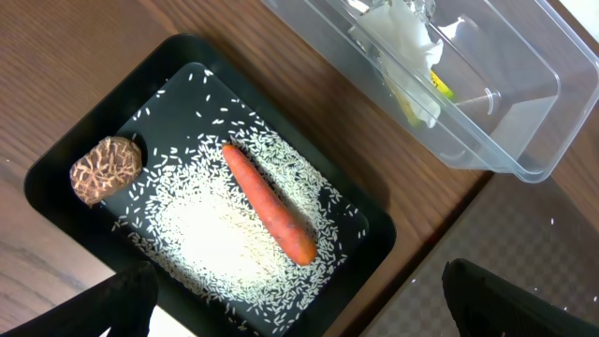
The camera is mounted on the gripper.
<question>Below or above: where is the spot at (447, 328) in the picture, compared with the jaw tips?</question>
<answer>The spot at (447, 328) appears below the jaw tips in the picture.</answer>
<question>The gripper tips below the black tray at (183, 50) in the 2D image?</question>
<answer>Yes.</answer>
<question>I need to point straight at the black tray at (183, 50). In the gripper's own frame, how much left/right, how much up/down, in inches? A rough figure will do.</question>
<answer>Go 4 in to the left and 2 in up.</answer>
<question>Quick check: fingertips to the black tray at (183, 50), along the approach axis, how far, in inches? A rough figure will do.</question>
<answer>About 9 in along the axis.</answer>
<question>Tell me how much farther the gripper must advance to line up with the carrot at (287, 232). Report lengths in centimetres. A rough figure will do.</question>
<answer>Estimated 15 cm.</answer>
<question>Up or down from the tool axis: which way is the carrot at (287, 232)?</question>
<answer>In the gripper frame, the vertical direction toward the carrot at (287, 232) is down.</answer>
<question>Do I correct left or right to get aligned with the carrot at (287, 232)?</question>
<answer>Easy: left.</answer>
